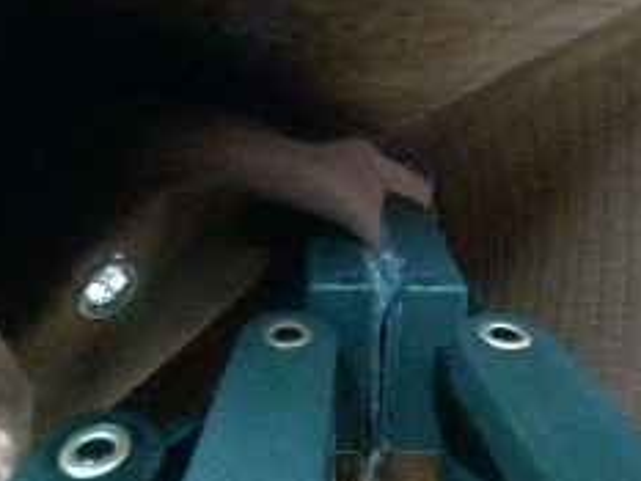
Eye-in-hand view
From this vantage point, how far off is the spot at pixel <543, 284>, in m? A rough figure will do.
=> Roughly 0.16 m.
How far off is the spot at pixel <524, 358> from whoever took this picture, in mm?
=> Roughly 71 mm.
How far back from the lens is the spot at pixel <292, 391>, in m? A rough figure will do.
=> Roughly 0.06 m.
